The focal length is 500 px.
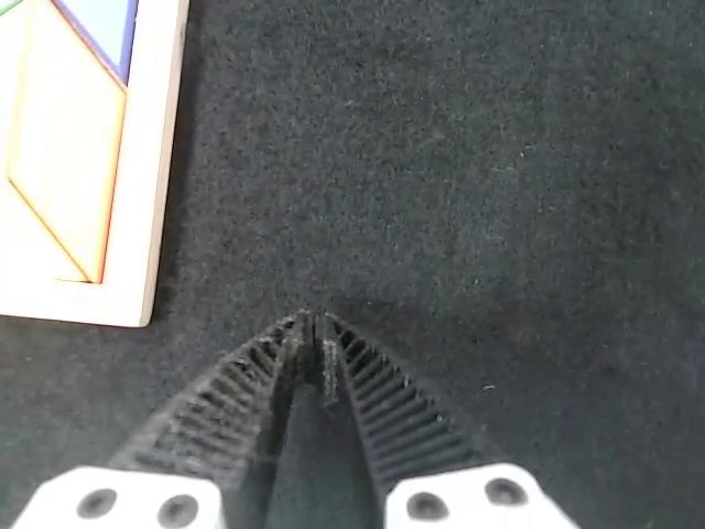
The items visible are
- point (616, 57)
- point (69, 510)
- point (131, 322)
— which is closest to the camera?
point (69, 510)

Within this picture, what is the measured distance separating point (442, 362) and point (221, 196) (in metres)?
0.077

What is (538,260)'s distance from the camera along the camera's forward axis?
145mm

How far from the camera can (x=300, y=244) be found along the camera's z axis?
0.139 meters

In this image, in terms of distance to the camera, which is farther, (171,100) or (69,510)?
(171,100)

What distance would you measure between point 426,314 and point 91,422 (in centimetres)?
9.4

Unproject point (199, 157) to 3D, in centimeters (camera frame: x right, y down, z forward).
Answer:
(-4.0, -2.8, 13.8)

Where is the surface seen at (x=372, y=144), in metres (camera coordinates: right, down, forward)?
(0.008, -0.032, 0.143)

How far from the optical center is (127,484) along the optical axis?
0.247ft

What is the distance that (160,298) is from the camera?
0.136m

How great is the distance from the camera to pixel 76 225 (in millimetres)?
130

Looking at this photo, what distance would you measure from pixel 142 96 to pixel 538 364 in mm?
132

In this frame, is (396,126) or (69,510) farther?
(396,126)

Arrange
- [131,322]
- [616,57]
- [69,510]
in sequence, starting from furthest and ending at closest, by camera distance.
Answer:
[616,57], [131,322], [69,510]

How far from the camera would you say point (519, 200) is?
145mm

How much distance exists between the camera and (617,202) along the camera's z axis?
0.148m

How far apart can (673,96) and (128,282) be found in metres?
0.166

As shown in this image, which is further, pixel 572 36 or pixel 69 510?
pixel 572 36

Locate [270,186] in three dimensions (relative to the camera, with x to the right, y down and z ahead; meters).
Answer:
(-0.021, -0.020, 0.139)

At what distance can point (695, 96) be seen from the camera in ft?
0.497

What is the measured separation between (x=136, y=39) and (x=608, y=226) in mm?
143

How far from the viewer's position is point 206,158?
138 millimetres

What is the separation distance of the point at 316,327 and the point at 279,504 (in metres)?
0.049
